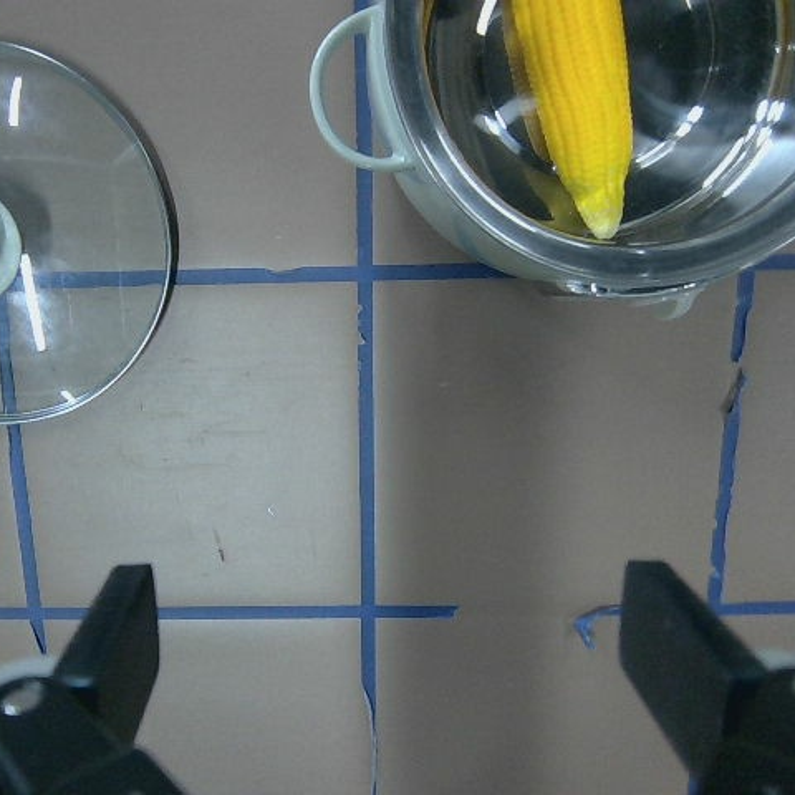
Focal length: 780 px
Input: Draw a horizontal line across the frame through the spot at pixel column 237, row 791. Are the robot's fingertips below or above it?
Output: above
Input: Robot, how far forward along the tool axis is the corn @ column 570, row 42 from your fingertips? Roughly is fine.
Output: 251 mm
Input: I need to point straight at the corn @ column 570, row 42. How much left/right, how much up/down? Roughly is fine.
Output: right by 97 mm, up by 160 mm
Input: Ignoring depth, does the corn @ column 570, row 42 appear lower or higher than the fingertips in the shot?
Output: higher
